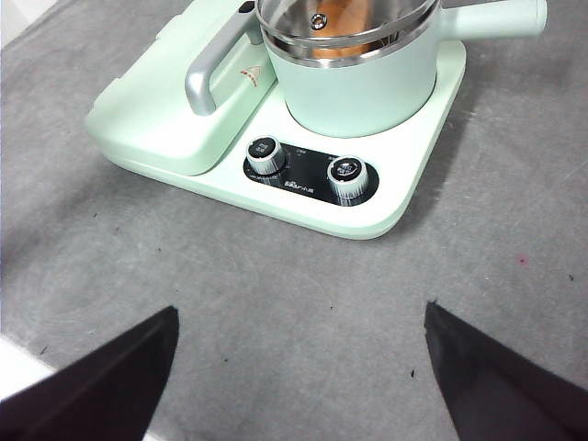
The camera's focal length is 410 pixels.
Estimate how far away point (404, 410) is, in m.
0.307
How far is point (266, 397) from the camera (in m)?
0.333
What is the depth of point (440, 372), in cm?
11.0
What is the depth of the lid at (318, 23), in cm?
33.6
